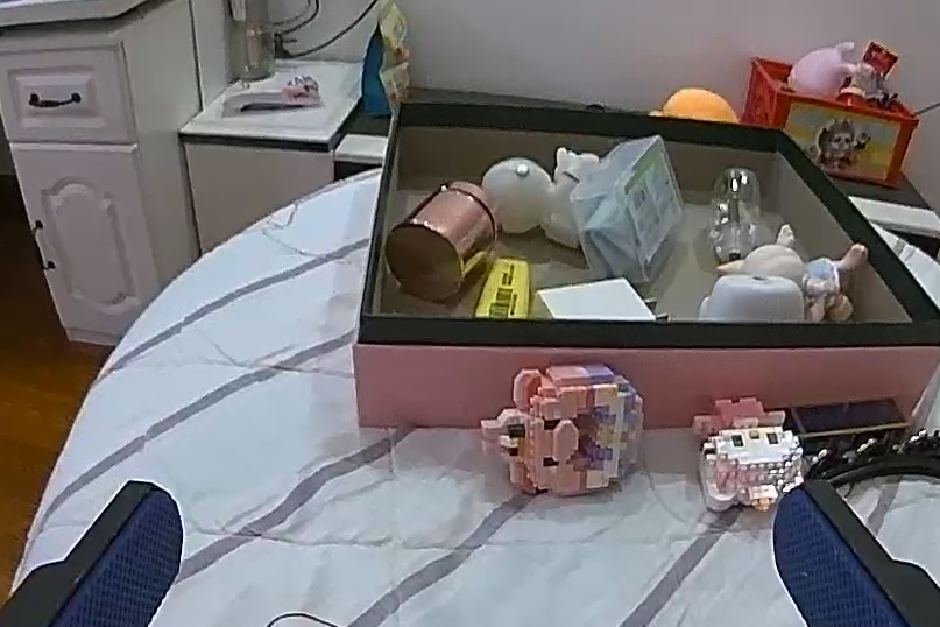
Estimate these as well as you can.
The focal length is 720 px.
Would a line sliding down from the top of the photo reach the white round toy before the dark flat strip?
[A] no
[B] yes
B
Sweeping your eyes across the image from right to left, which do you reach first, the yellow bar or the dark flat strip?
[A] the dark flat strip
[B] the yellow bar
A
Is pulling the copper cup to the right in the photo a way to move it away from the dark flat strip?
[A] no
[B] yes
A
